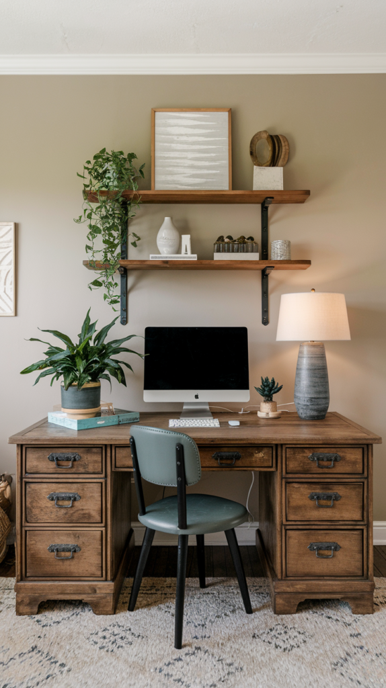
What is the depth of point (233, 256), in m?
2.328
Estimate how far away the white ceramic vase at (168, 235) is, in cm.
232.0
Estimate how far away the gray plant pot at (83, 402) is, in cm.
204.9
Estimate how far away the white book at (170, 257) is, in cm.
228.5
